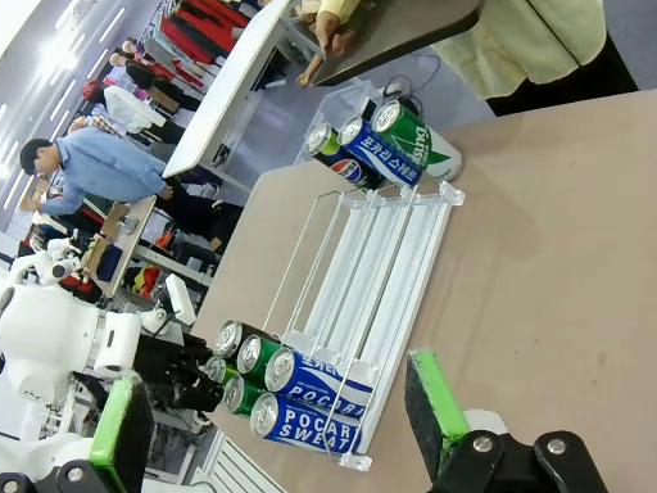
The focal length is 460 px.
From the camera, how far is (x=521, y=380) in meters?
0.431

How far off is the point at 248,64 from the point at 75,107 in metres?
2.780

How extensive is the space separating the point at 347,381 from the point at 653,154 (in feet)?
1.416

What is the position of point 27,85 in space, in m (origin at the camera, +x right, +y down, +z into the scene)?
(-2.754, -1.492, 3.504)

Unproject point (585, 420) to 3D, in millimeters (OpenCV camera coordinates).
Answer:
(234, 156, 359)

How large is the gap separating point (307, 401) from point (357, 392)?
0.068 meters

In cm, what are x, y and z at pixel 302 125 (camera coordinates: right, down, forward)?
(-19.1, -89.9, 339.3)

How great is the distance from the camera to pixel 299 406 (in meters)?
0.501

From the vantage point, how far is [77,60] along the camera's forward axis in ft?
12.360

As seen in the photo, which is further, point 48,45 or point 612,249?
point 48,45

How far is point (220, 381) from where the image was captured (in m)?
0.602

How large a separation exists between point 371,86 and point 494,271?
89.03 inches

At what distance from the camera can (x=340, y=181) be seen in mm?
878

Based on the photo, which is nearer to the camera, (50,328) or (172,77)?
(50,328)

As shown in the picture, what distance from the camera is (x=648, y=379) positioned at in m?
0.328

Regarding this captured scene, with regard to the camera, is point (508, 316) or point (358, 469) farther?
point (358, 469)

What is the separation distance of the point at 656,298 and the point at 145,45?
14.453 feet

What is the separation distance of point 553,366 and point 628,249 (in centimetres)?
13.6

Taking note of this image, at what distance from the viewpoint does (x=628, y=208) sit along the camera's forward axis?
1.345 ft

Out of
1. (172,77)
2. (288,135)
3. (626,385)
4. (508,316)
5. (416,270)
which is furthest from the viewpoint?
(172,77)

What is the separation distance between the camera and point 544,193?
1.652 feet

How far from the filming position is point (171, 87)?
4014 millimetres

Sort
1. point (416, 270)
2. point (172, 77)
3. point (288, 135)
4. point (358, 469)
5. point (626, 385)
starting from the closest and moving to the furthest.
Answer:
1. point (626, 385)
2. point (358, 469)
3. point (416, 270)
4. point (288, 135)
5. point (172, 77)
